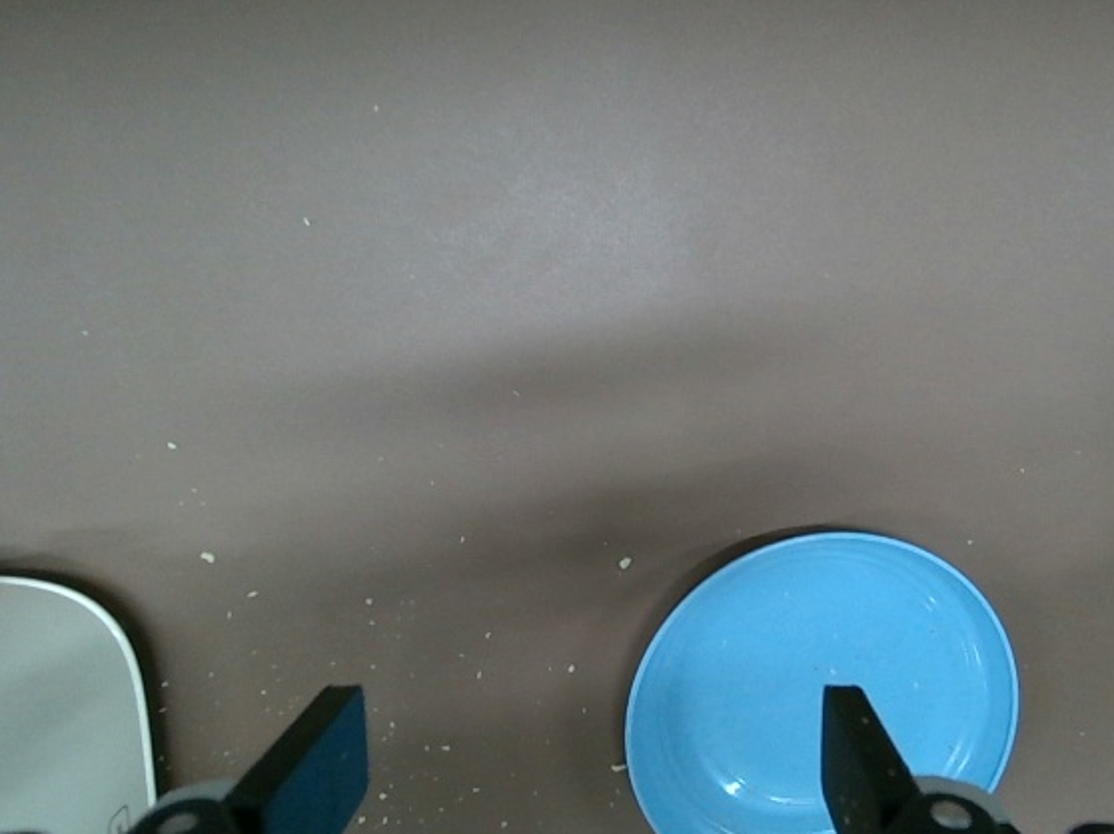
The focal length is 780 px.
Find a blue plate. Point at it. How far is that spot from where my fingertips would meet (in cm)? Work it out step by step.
Where the fingertips would meet: at (596, 701), depth ≈ 16.4 cm
Blue plate: at (809, 611), depth ≈ 38.8 cm
Ahead = object depth - fingertip depth = 38.8 - 16.4 = 22.4 cm
Right of the fingertips ≈ 9.3 cm
Down from the fingertips ≈ 3.9 cm
Total distance = √(ahead² + right² + down²) = √(22.4² + 9.3² + 3.9²) = 24.6 cm
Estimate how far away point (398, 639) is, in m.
0.38
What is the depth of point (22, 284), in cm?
33.7
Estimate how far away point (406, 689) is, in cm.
38.2
